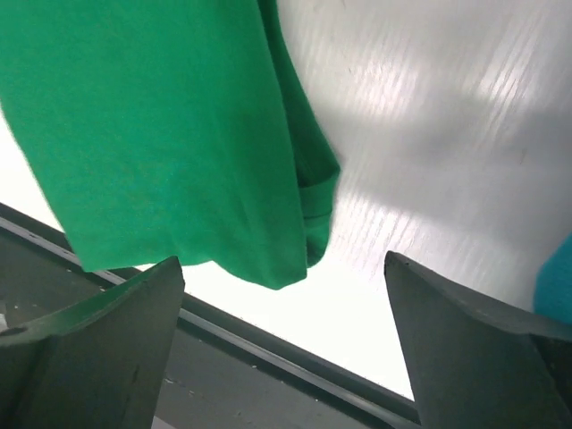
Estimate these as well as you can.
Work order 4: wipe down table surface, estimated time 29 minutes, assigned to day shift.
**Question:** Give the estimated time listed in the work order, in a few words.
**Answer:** 29 minutes

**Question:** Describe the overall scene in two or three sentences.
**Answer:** A folded green cloth lies on a pale, slightly shiny surface with a dark rail-like edge running along the lower side. Two dark gripper fingers reach in from the bottom of the view. Part of a blue object shows at the right edge.

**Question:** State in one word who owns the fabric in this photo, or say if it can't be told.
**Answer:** Unknown

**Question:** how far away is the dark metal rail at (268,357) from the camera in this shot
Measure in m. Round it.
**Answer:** 0.27 metres

